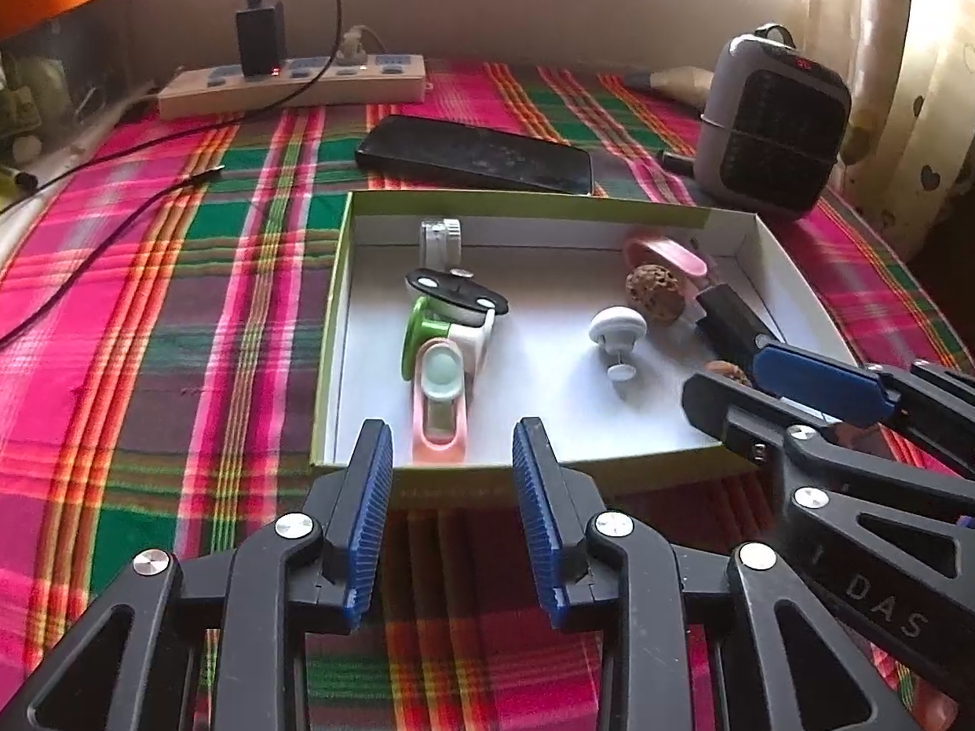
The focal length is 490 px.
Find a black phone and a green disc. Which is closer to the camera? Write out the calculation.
Black phone: at (472, 157), depth: about 31.8 cm
Green disc: at (418, 338), depth: about 18.0 cm
Comparison: 18.0 < 31.8
Answer: green disc
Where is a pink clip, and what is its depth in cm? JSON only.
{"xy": [441, 403], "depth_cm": 16.4}
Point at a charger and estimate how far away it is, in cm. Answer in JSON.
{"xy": [261, 42], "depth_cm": 37.0}
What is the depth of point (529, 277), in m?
0.249
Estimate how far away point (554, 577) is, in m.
0.072
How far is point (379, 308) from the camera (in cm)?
22.6
